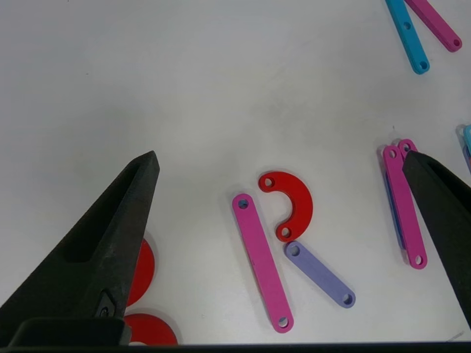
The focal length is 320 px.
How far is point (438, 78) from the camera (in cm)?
37.5
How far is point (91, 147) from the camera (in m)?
0.282
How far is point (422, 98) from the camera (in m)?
0.365
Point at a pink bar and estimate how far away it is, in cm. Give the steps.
Pixel: (252, 232)
Opposite edges: (239, 194), (285, 331)
Size in pixels = √((285 − 239)² + (331 − 194)²) = 145 px
Physical size ≈ 13.2 cm
Distance from the camera = focal length × physical size / size in pixels = 320 × 13.2 / 145 = 29.1 cm
